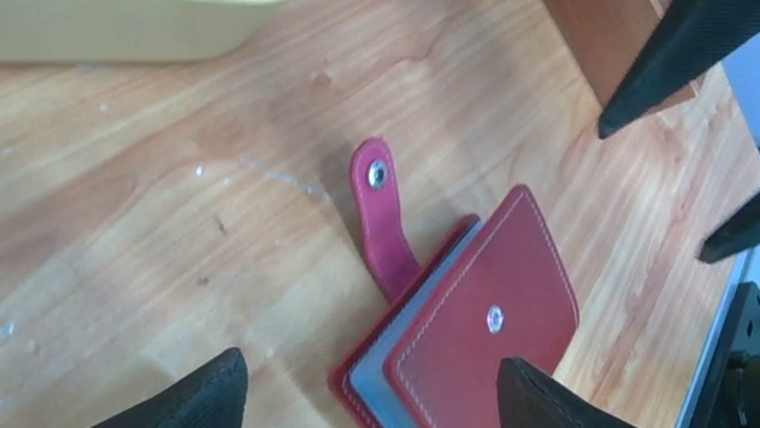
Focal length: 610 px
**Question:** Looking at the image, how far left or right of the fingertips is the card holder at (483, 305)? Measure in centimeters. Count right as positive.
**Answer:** 3.6

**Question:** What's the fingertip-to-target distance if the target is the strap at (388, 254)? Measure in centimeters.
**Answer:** 7.8

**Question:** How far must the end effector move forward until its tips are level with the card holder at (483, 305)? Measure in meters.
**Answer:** 0.049

